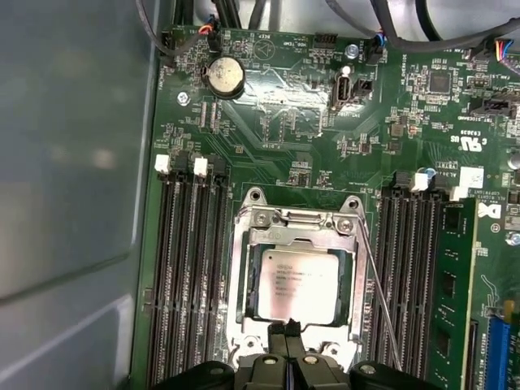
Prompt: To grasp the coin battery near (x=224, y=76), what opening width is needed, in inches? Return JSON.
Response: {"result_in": 0.9}

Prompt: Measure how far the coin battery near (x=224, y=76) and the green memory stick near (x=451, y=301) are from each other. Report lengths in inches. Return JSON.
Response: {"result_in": 6.6}

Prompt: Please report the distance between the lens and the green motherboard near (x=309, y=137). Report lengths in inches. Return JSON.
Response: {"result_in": 7.3}

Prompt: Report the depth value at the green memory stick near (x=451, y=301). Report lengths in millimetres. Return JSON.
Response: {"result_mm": 162}

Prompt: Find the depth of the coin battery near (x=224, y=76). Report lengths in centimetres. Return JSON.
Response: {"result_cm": 18.0}

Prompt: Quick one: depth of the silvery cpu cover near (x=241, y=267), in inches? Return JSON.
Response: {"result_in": 7.1}

